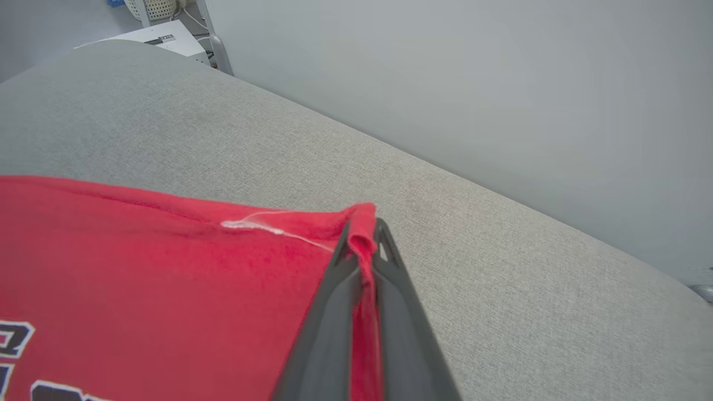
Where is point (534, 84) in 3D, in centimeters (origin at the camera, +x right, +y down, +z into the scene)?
(21.6, -14.0, 32.4)

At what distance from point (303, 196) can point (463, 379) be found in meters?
0.213

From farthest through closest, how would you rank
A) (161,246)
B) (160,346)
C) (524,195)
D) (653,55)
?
1. (524,195)
2. (653,55)
3. (161,246)
4. (160,346)

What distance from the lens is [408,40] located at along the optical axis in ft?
1.188

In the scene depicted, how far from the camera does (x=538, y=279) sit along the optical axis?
0.264 meters

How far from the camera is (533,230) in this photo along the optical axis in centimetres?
29.9

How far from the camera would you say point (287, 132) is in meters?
0.343

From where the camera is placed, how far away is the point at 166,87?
0.378 m

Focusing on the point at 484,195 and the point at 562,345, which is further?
the point at 484,195

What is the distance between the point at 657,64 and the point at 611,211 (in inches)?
8.13

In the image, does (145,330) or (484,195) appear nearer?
(145,330)

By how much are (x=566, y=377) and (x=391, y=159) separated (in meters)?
0.263

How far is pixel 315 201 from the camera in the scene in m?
0.286

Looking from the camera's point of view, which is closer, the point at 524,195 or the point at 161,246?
the point at 161,246

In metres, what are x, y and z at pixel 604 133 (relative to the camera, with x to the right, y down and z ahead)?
(0.304, -0.081, 0.323)

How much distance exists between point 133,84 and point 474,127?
492 millimetres

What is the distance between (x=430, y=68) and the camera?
0.375 meters

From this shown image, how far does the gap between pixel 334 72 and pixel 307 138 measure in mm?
181

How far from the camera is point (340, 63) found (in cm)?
43.9

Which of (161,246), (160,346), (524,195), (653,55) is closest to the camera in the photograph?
(160,346)

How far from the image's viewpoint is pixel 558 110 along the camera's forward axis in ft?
1.087

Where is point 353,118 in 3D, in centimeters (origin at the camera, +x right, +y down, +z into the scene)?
(-0.3, -15.1, 50.8)

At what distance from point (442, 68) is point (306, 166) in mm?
228
